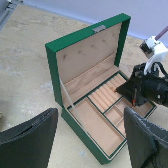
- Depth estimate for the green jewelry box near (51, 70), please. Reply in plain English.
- Roughly 30.7 cm.
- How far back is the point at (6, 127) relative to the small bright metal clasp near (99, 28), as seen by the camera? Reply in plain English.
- The point at (6, 127) is 8.3 cm farther back.
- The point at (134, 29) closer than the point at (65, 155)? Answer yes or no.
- no
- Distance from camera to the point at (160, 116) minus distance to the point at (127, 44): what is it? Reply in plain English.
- Close to -15.8 cm.
